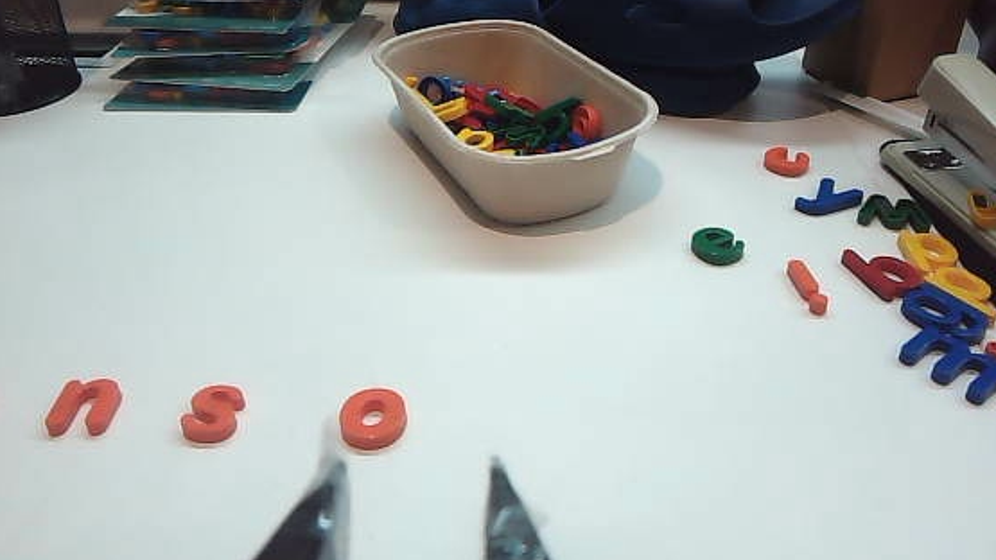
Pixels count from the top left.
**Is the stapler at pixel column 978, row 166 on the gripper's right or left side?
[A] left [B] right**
B

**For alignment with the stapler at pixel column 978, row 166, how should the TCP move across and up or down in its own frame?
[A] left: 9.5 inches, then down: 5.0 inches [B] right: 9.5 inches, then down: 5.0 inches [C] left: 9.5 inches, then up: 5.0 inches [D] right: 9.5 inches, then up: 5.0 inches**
B

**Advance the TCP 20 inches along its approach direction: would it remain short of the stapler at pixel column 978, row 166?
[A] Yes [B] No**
B

